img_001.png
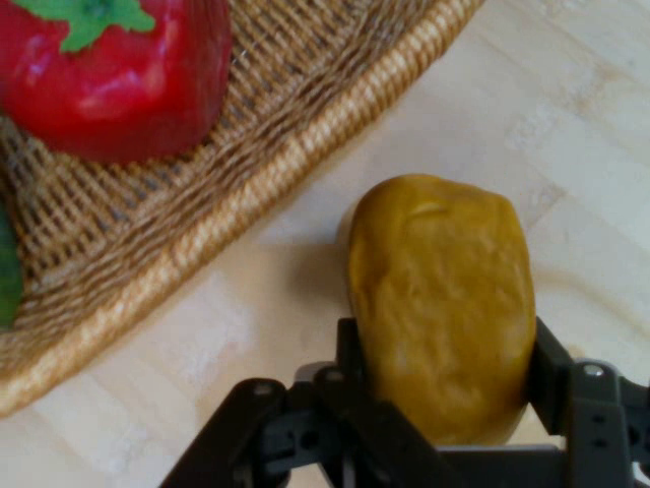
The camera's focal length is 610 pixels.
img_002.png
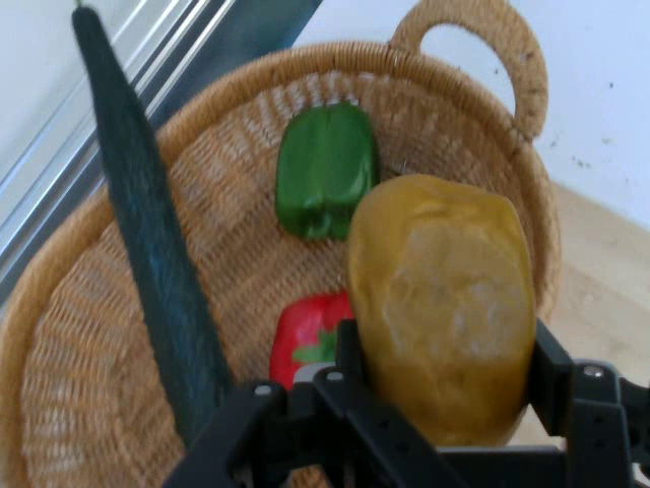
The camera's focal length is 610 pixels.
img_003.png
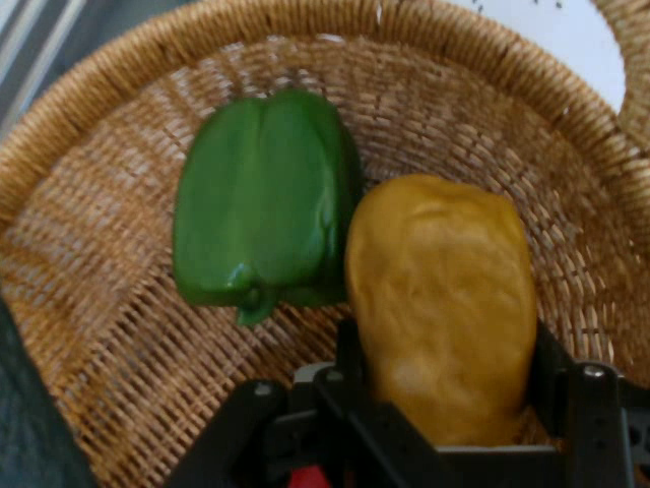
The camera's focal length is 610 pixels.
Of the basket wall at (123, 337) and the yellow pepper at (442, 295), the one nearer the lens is the yellow pepper.
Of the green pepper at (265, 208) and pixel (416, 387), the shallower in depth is pixel (416, 387).
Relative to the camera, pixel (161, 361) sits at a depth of 10.9 inches.
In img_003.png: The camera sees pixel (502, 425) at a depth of 6.2 inches.
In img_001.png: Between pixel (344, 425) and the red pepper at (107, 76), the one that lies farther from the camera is the red pepper at (107, 76).
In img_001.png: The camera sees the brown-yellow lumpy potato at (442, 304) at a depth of 6.1 inches.
